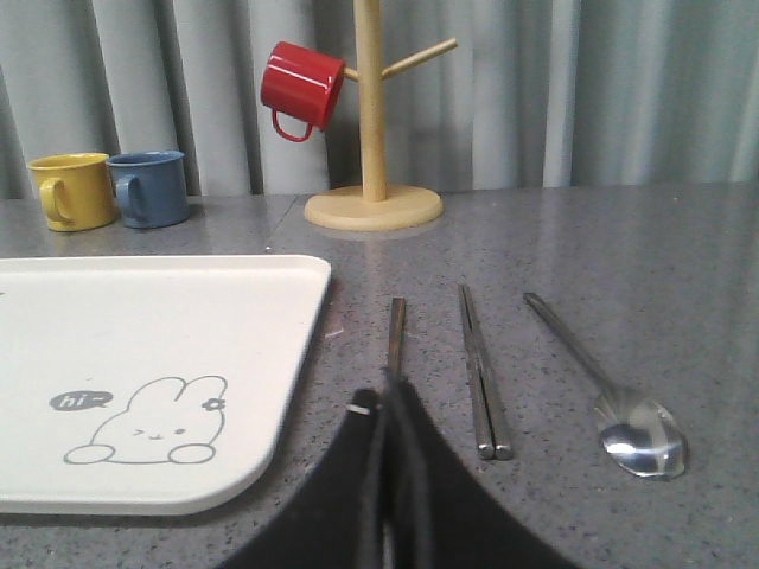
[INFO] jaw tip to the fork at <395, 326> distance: 25.1 cm.
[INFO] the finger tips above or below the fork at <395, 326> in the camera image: Below.
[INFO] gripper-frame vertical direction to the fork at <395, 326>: Down.
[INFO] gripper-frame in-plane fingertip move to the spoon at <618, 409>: Right by 11.2 cm / down by 9.0 cm.
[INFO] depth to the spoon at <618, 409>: 28.1 cm.
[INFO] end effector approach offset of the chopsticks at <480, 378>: 17.2 cm.
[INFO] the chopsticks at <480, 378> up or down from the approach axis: Down.
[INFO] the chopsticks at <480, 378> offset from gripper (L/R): Right by 5.1 cm.
